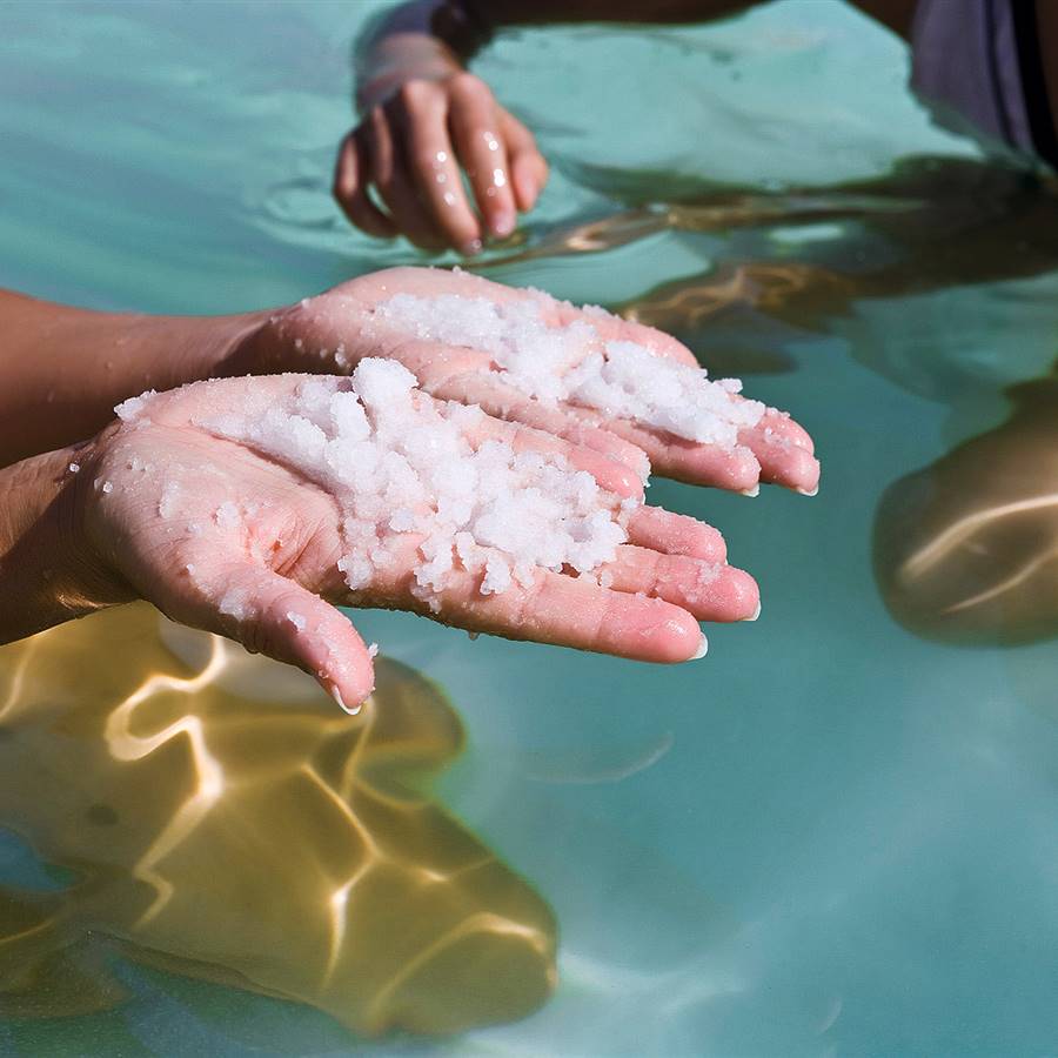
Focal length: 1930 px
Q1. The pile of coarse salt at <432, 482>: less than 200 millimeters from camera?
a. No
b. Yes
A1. a.

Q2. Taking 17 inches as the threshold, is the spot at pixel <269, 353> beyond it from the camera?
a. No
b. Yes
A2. b.

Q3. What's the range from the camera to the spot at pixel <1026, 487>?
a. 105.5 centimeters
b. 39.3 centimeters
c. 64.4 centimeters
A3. c.

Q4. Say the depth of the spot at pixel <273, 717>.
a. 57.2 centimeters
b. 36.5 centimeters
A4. a.

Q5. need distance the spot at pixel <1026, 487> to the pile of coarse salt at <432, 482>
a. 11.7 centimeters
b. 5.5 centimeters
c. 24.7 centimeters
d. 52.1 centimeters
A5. c.

